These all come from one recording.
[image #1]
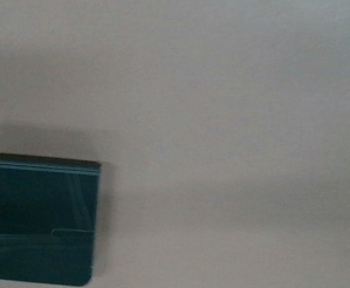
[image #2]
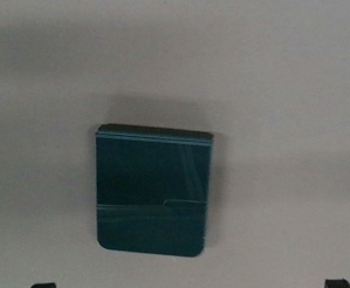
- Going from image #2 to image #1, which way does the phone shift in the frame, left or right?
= left
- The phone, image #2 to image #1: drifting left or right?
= left
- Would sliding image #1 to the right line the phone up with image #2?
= yes
